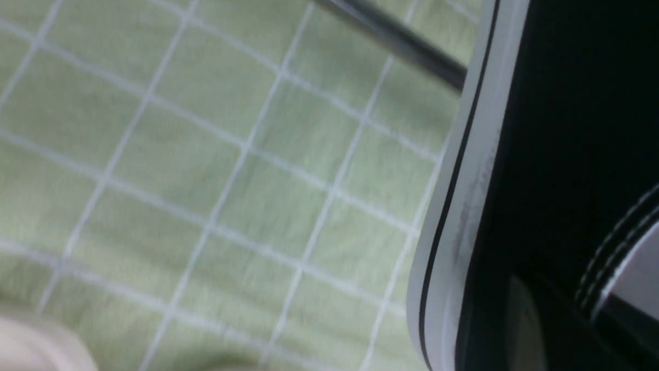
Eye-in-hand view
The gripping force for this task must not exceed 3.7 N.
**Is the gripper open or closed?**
It cannot be determined from this view whether the gripper is open or closed.

**camera to point (176, 322) distance pls**
22.9 centimeters

**Quick one: depth of the point at (392, 32)?**
19.5 centimeters

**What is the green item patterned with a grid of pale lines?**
It appears to be a checked cloth or similar covering on a flat surface.

**Report the depth value at point (193, 358).**
23.1 centimeters

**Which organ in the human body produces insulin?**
The pancreas

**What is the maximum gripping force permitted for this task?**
3.7 N

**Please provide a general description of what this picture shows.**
The picture is a blurry close-up of a green surface with a grid of pale lines, with a large black and light grey object on the right, part of a dark bar at the top and pale rounded shapes at the lower left.

